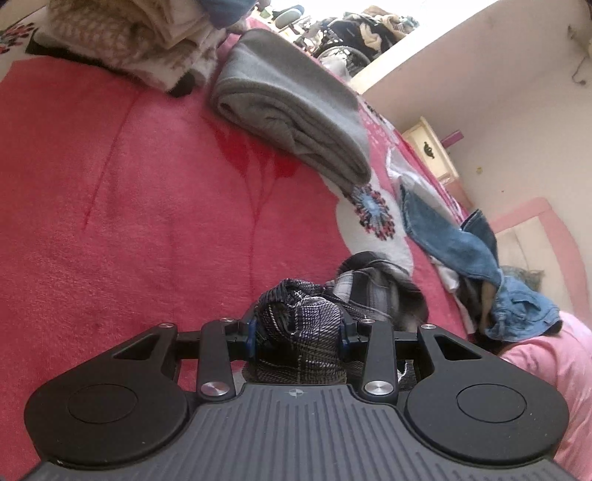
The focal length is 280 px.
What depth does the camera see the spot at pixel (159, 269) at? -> 145 mm
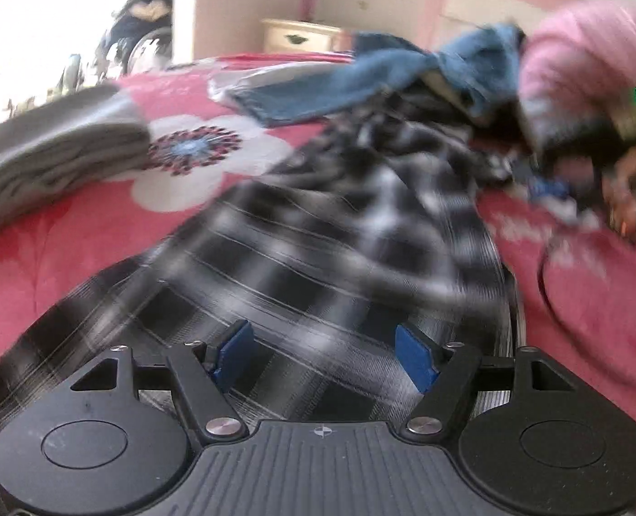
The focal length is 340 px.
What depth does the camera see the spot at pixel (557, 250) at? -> 265 mm
